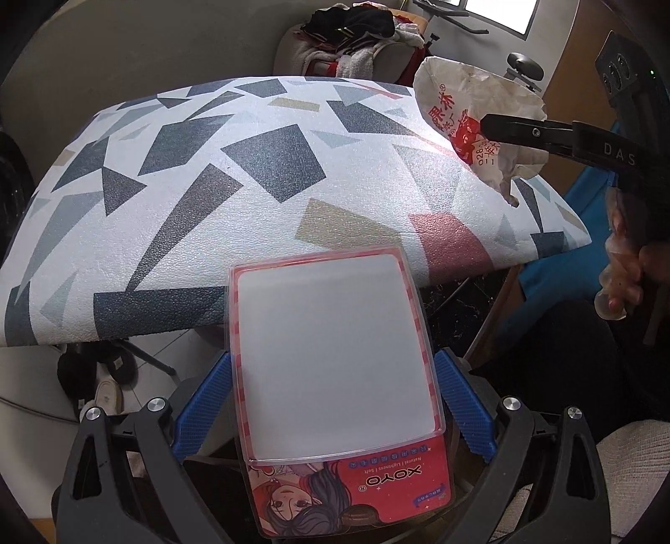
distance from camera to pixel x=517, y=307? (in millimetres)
approx. 797 millimetres

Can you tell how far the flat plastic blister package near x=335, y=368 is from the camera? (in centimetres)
approx. 12.2 centimetres

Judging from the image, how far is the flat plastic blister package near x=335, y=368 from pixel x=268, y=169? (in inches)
approx. 7.9 inches

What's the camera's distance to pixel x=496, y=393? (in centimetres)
approx. 7.4 centimetres

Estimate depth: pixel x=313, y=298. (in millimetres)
approx. 138 millimetres

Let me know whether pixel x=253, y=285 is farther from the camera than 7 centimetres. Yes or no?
yes

